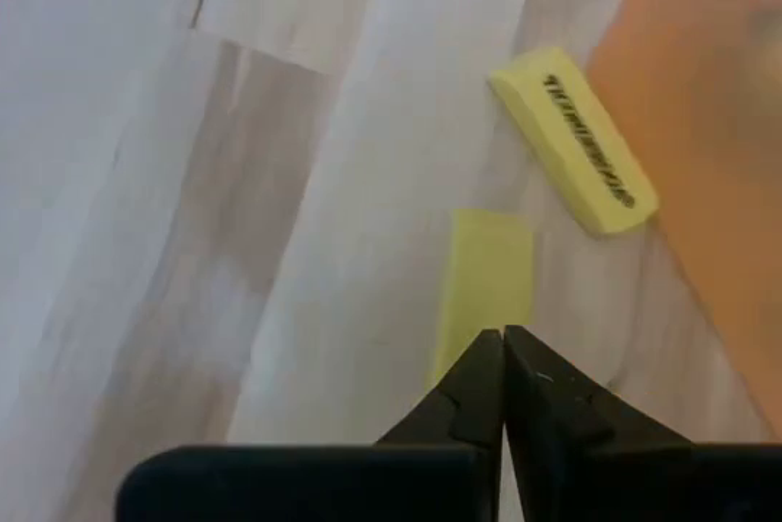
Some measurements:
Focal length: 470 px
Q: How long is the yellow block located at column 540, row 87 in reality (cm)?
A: 5.7 cm
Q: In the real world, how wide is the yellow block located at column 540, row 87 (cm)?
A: 2.2 cm
